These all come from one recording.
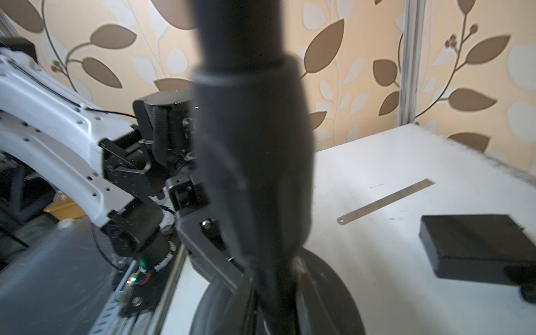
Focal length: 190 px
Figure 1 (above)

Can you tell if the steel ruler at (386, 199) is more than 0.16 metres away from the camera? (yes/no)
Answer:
Yes
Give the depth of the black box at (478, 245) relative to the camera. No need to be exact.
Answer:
0.24 metres
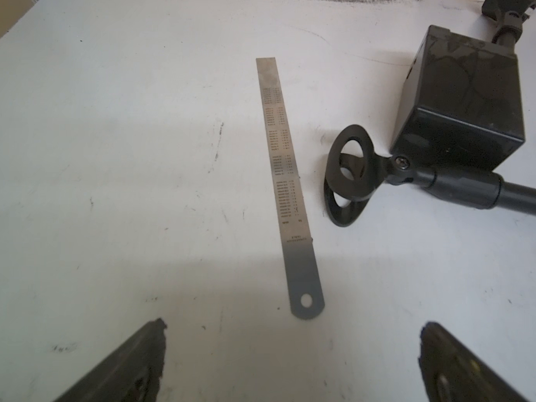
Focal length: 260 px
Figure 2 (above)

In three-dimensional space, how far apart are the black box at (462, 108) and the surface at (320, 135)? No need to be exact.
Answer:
0.10 metres
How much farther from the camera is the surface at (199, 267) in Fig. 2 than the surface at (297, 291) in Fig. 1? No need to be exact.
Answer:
0.08 metres
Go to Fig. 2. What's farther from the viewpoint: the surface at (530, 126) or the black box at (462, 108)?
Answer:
The surface at (530, 126)
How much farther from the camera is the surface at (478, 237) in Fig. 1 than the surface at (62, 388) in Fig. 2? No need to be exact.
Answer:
0.11 metres
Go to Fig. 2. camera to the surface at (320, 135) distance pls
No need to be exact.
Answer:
0.20 metres
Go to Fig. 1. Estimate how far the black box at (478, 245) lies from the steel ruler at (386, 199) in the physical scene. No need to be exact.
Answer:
0.16 metres
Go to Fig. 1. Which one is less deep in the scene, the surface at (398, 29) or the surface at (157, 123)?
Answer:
The surface at (157, 123)
